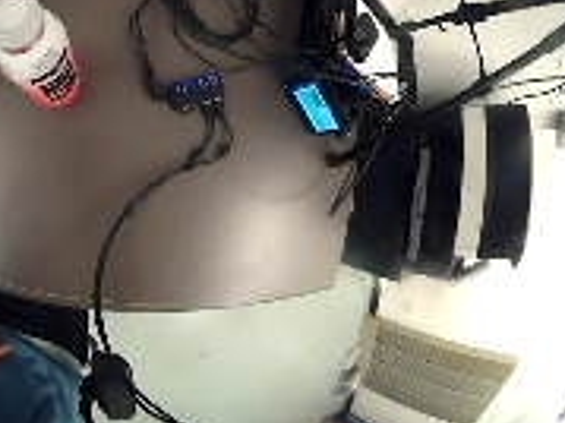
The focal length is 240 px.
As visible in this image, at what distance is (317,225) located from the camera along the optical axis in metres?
0.54

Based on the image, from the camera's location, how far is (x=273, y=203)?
1.472 feet

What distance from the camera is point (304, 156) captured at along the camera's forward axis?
0.47 metres

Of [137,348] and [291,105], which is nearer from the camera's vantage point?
[291,105]

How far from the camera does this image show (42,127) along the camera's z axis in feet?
0.65

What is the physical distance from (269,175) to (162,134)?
202 millimetres

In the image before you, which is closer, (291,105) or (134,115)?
(134,115)

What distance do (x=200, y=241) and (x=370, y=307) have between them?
2644mm

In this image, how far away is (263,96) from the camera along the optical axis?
39.1cm

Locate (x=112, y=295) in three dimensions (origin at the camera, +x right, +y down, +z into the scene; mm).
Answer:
(-246, 141, 305)

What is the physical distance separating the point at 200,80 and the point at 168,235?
0.24 m

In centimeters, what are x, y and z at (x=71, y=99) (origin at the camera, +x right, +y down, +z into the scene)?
(-27.1, -12.6, 20.7)

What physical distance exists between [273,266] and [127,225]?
27.7 cm

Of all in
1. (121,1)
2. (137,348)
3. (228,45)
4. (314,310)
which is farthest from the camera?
(314,310)

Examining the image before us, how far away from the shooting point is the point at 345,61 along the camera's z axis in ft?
1.28

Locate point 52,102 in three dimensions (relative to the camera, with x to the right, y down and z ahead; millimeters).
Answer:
(-285, -115, 188)

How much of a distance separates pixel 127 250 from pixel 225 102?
27.7 centimetres

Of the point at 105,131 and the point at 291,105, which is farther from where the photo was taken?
the point at 291,105

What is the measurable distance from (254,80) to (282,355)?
2.02 meters

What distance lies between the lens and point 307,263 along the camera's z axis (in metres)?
0.54

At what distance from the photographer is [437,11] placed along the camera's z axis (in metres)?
0.40

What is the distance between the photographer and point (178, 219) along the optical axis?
34.6cm

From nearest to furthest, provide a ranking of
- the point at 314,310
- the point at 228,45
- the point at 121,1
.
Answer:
the point at 121,1 → the point at 228,45 → the point at 314,310
